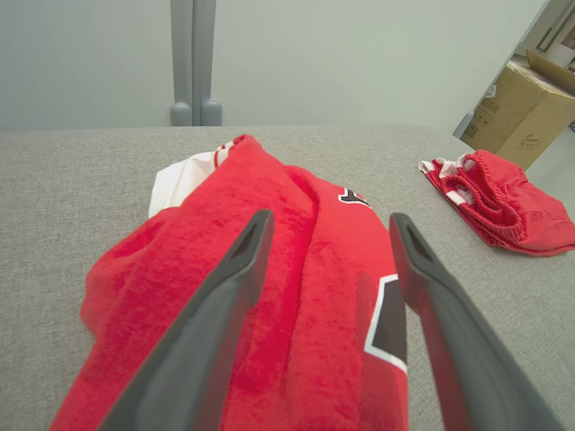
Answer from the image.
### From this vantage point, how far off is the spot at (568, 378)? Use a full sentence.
Seen from the camera, the spot at (568, 378) lies at a depth of 194mm.

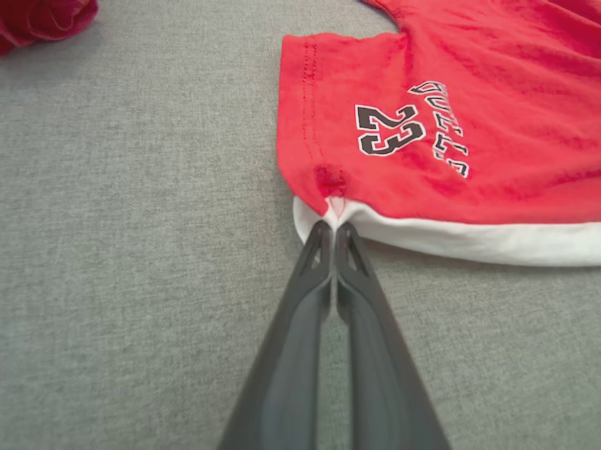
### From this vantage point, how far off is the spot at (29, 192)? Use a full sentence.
Seen from the camera, the spot at (29, 192) lies at a depth of 112mm.

